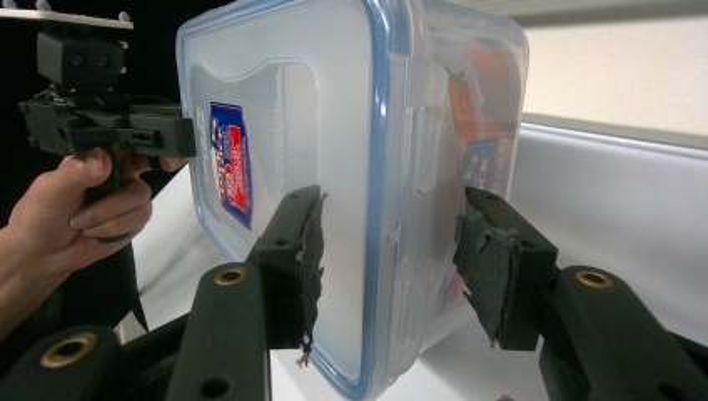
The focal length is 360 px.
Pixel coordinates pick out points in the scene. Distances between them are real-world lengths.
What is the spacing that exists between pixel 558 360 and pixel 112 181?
0.28 metres

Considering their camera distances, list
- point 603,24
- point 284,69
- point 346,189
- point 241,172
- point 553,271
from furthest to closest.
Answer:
point 603,24 > point 241,172 > point 284,69 > point 346,189 > point 553,271

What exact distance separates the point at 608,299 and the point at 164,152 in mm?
222

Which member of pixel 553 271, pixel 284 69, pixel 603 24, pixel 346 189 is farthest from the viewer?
pixel 603 24

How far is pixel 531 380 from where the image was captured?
0.507ft

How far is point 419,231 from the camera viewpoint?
0.298 feet

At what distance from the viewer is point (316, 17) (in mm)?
91

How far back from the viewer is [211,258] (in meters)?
0.35

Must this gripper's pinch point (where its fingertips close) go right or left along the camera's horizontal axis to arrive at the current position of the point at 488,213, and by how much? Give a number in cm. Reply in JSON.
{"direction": "right", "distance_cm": 2.3}

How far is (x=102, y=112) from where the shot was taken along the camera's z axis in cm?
22.6

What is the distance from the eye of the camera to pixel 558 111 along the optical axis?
21.6 cm

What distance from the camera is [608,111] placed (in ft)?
0.64

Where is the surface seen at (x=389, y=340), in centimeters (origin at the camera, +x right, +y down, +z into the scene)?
(0.9, 3.6, 9.4)

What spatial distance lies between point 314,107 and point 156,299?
0.34 m

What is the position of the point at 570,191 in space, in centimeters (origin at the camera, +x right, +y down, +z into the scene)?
(11.6, -0.5, 19.4)

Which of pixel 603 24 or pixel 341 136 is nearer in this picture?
pixel 341 136

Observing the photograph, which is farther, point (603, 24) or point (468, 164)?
point (603, 24)

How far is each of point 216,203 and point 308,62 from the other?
0.16 meters

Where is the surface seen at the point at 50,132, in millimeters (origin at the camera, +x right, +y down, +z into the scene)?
(-181, -40, 216)

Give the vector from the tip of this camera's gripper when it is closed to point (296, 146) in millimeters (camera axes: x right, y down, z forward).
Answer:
(-28, -25, 10)

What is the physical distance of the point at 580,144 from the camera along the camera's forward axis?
0.679 feet

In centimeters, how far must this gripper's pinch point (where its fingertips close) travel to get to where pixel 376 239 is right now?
2.7

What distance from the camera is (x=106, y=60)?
254 millimetres

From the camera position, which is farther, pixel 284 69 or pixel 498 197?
pixel 284 69

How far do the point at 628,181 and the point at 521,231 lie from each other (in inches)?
5.71

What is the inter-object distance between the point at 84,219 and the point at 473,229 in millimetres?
275

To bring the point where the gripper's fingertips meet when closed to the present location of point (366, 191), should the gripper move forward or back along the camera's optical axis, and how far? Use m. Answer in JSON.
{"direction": "back", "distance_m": 0.025}
